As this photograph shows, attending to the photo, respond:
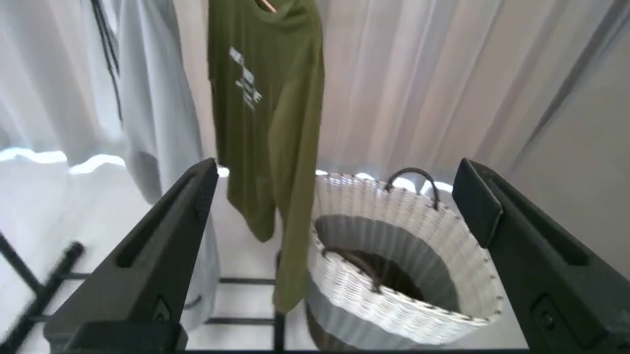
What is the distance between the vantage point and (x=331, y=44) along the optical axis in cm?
120.6

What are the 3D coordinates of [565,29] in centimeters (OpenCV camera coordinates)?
(96.3, -55.6, 119.6)

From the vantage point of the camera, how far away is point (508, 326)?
1.120 metres

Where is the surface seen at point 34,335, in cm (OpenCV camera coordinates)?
(-78.1, 45.4, 87.1)

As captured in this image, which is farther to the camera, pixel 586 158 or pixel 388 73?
pixel 388 73

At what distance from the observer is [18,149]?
1.429 meters

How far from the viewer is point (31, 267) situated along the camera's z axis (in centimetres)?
102.2

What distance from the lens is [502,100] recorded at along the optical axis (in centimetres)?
141.2

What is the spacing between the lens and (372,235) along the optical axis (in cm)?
101.0

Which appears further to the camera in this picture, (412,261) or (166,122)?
(412,261)

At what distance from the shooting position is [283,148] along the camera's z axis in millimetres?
476

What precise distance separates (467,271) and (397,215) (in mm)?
238

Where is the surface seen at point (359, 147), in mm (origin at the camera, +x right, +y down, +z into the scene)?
(225, -135, 1540)

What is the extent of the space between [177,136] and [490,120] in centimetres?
145.3

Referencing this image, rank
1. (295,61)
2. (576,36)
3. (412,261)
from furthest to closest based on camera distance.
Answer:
1. (576,36)
2. (412,261)
3. (295,61)

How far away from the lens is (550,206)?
115.8 centimetres

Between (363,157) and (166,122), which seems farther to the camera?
(363,157)

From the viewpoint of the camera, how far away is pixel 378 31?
119.9 cm

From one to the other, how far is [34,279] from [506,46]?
1.828 m

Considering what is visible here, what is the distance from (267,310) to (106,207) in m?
0.783

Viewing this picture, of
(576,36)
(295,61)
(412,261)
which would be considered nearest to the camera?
(295,61)

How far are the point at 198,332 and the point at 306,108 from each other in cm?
83.5

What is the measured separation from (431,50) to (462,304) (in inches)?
37.60
